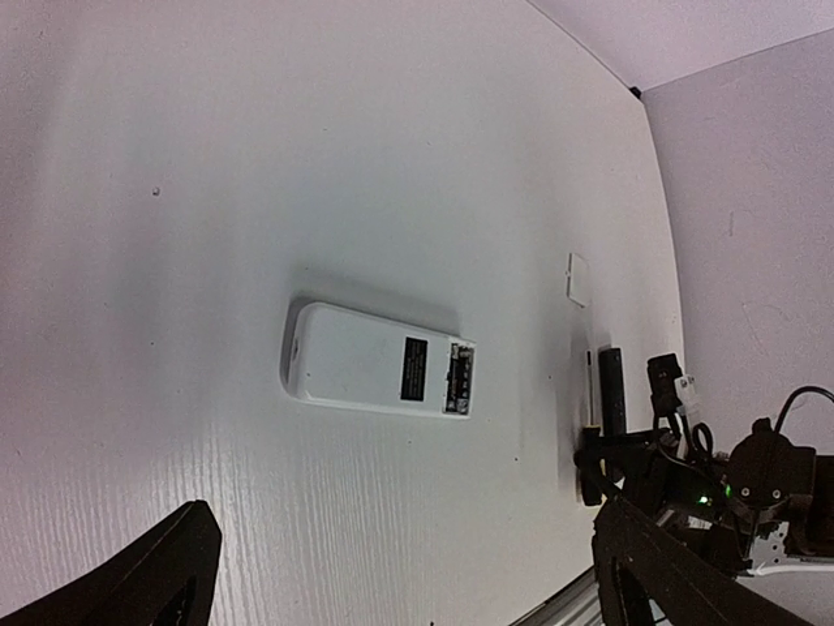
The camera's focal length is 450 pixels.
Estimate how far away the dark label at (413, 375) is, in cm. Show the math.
Actual size: about 3.6 cm
Edge pixels: (412, 399), (416, 339)
Size in pixels = sqrt((416 - 412)^2 + (399 - 339)^2) = 60 px
Depth = focal length * actual size / size in pixels = 450 * 3.6 / 60 = 27.0 cm
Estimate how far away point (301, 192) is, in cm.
25.2
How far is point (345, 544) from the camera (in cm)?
23.9
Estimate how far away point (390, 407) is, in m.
0.252
